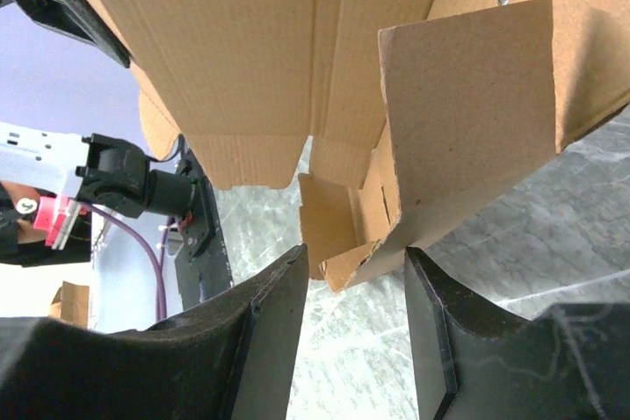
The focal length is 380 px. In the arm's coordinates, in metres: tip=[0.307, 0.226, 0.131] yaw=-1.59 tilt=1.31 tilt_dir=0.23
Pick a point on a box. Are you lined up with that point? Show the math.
Box: at (489, 79)
Where the gripper would land if lowered vertically: (496, 286)
Offset right in the image ≈ 0.071 m
Offset up in the image ≈ 0.031 m
Image right, in the arm's axes = (cos(yaw), sin(yaw)) = (cos(-1.59), sin(-1.59)) = (-0.019, -1.000)
Image up, in the arm's axes = (-sin(yaw), cos(yaw)) = (1.000, -0.019)
Move = offset right × image right + offset up × image up = 0.071 × (-0.019, -1.000) + 0.031 × (1.000, -0.019) = (0.030, -0.072) m
Target = tip + move = (0.307, 0.226) + (0.030, -0.072) = (0.337, 0.154) m
Distance to move = √(0.030² + (-0.072)²) = 0.078 m
Lined up (within 0.02 m)? 0.078 ≥ 0.02, so no
